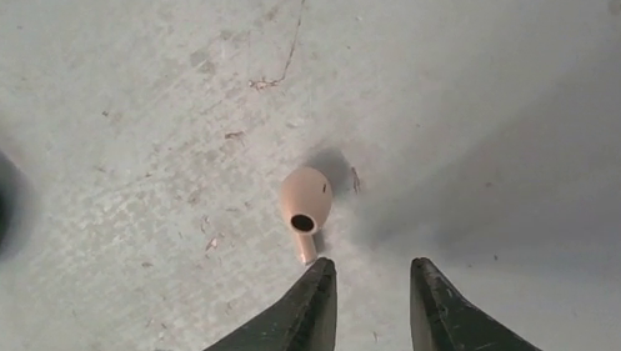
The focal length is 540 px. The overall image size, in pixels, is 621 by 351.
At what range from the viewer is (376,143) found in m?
0.143

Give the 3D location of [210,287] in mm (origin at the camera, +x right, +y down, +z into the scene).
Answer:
(-33, 38, 184)

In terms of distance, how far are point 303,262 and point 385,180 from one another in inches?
1.56

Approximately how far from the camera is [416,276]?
122mm

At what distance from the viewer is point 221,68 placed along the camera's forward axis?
5.92 inches

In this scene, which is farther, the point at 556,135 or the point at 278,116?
the point at 278,116

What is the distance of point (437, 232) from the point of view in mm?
147

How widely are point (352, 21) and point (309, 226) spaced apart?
5.5cm

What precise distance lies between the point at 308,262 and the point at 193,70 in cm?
6.4

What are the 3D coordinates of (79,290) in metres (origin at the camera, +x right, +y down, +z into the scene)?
(-0.084, 0.043, 0.206)

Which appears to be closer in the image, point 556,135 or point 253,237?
point 556,135

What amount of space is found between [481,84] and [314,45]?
4.3 cm

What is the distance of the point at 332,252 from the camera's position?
161mm

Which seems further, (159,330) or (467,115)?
(159,330)

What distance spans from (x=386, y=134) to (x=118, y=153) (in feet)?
0.282

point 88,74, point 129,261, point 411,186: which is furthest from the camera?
point 129,261

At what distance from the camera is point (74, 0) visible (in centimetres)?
15.9

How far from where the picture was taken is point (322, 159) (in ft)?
0.494

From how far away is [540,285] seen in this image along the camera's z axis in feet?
0.465

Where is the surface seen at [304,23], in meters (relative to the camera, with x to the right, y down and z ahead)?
(-0.001, -0.038, 0.137)

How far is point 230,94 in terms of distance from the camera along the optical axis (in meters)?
0.153

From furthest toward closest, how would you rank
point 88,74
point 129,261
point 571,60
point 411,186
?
point 129,261 > point 88,74 > point 411,186 > point 571,60
